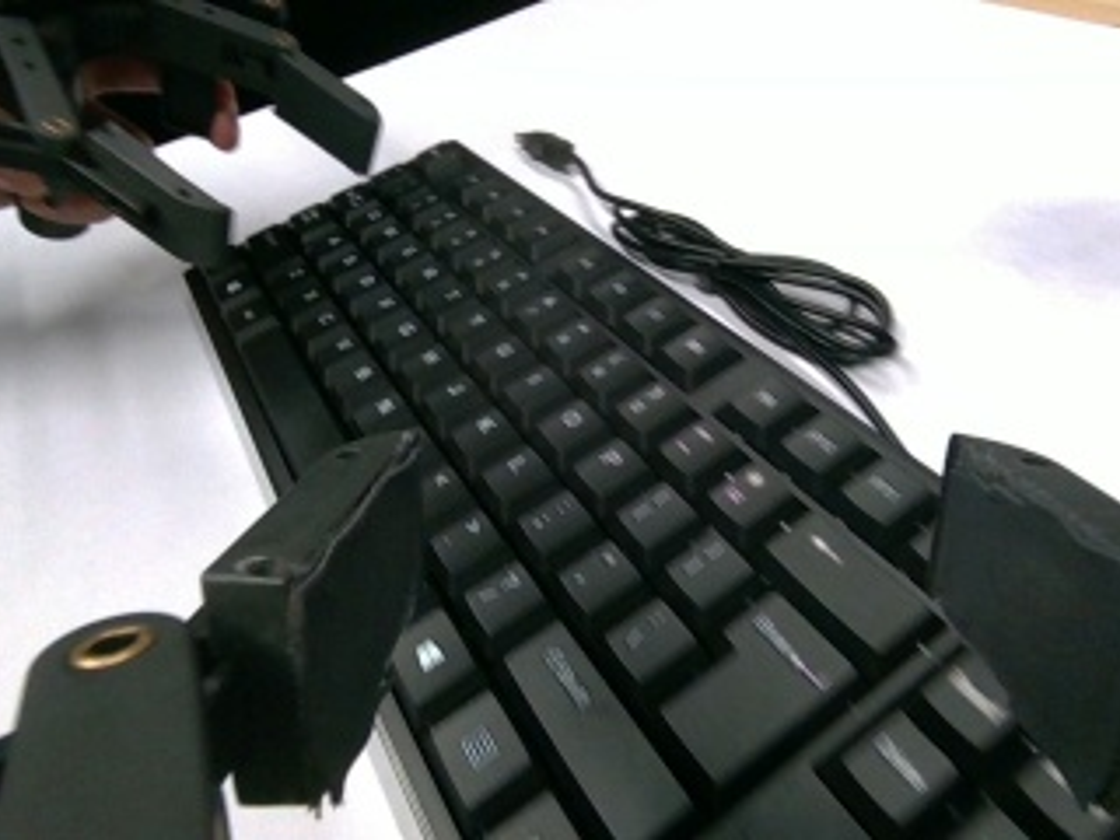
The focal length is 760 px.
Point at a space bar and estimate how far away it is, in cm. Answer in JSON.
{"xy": [295, 411], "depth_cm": 22.6}
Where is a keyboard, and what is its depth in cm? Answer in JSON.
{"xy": [687, 670], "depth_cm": 14.9}
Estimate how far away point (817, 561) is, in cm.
15.5
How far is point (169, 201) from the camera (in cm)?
20.4
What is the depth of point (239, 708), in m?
0.065
